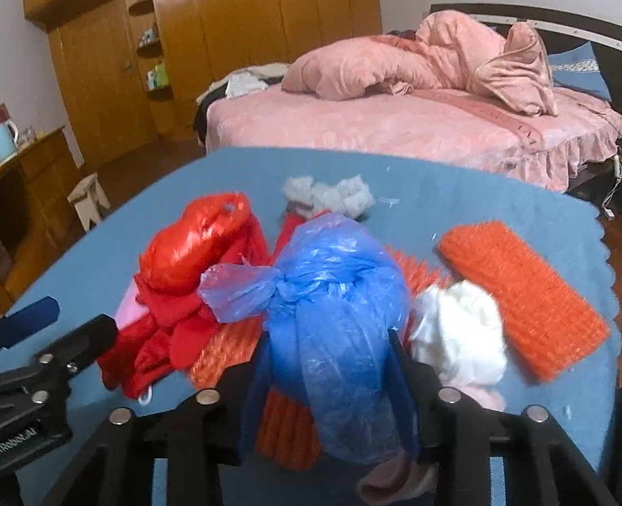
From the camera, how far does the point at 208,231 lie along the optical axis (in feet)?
0.60

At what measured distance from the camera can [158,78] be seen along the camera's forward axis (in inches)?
92.59

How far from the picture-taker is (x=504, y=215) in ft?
0.80

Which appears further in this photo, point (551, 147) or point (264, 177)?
point (551, 147)

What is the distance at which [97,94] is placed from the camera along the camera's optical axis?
238.8cm

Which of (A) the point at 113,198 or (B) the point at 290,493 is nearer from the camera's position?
(B) the point at 290,493

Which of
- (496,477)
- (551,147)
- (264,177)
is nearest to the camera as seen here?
(496,477)

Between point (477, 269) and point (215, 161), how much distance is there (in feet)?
1.37

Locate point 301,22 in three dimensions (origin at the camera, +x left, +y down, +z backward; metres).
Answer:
(0.129, -2.345, -2.459)

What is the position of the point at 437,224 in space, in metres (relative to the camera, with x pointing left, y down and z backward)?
(-0.109, -0.025, -0.247)

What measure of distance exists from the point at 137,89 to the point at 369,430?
363.2cm

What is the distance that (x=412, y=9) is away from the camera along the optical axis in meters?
2.21

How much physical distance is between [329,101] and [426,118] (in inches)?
13.64

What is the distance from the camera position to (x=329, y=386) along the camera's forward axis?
3.78 inches

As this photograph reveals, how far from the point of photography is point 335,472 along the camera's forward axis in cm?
11.5

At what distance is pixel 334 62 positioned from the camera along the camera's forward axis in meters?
0.82

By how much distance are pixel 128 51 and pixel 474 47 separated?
10.573 feet

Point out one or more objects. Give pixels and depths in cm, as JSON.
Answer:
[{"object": "bed", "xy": [407, 130], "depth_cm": 60.0}, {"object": "wardrobe", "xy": [228, 31], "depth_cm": 226.2}]
